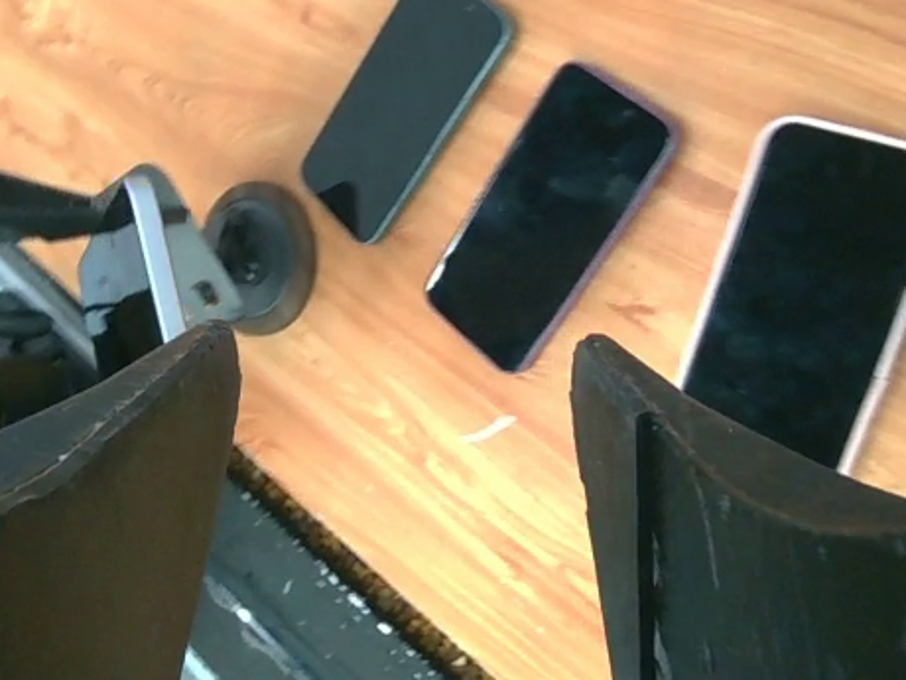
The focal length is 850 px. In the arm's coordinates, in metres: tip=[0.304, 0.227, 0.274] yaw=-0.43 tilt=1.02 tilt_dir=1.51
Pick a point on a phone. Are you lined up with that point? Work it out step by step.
Phone: at (591, 150)
Going straight down, the gripper lands at: (724, 302)
Offset right in the picture ≈ -0.059 m
Offset up in the picture ≈ 0.071 m
Picture right, in the arm's axes = (cos(yaw), sin(yaw)) = (cos(-0.43), sin(-0.43)) = (0.909, -0.417)
Picture up, in the arm's axes = (-sin(yaw), cos(yaw)) = (0.417, 0.909)
Move = offset right · picture right + offset up · picture up = -0.059 · (0.909, -0.417) + 0.071 · (0.417, 0.909) = (-0.024, 0.089) m
Goal = tip + move = (0.304, 0.227) + (-0.024, 0.089) = (0.280, 0.316) m
Distance to move = √((-0.024)² + 0.089²) = 0.092 m
Lined up (within 0.02 m)? 0.092 ≥ 0.02, so no
